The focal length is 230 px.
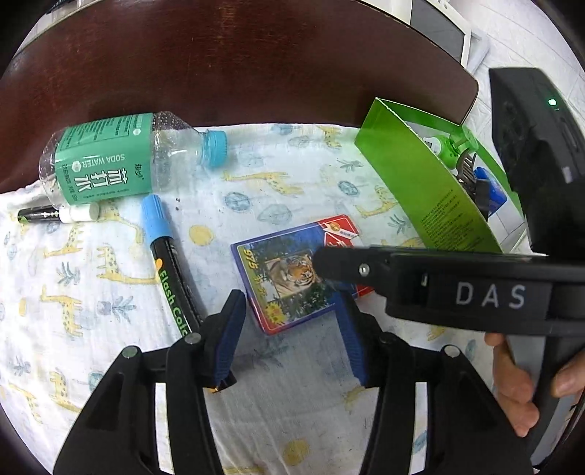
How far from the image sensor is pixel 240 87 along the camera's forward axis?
153 mm

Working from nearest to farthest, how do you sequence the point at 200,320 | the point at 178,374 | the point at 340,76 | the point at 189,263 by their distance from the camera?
1. the point at 178,374
2. the point at 200,320
3. the point at 189,263
4. the point at 340,76

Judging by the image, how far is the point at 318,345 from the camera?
0.399ft

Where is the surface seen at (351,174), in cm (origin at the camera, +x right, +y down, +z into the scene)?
(5.7, -6.5, 21.3)

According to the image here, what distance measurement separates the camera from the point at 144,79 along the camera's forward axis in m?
0.109

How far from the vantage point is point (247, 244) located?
0.431ft

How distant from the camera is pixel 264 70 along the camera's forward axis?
14.7 cm

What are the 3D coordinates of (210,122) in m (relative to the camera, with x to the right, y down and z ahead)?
(-0.074, -0.104, 0.170)

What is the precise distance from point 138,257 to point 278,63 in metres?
0.183

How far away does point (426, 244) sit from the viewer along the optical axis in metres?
0.186

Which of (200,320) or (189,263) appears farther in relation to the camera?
(189,263)

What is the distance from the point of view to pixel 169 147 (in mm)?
132

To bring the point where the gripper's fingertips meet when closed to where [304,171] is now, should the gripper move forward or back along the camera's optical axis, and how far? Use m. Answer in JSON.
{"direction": "forward", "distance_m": 0.067}

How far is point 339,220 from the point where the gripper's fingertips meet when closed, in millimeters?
57

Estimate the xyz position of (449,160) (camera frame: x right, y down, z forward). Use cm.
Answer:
(23.0, -11.6, 25.9)

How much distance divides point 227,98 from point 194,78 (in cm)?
3.6

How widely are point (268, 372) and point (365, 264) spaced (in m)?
0.079

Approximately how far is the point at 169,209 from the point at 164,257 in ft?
0.155

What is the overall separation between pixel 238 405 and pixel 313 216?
0.459ft

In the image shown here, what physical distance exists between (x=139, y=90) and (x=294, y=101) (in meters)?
0.139

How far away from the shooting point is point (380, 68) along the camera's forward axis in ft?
0.557

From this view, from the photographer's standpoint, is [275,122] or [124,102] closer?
[124,102]

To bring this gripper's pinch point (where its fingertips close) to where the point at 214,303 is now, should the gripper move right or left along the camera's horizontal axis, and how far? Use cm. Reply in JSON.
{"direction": "left", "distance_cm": 4.6}

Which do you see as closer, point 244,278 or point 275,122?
point 244,278

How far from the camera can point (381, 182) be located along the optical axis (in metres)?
0.220

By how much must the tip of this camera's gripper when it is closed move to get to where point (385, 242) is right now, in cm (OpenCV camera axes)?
(7.7, -3.2, 4.6)

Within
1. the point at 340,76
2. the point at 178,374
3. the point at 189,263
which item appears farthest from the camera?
the point at 340,76
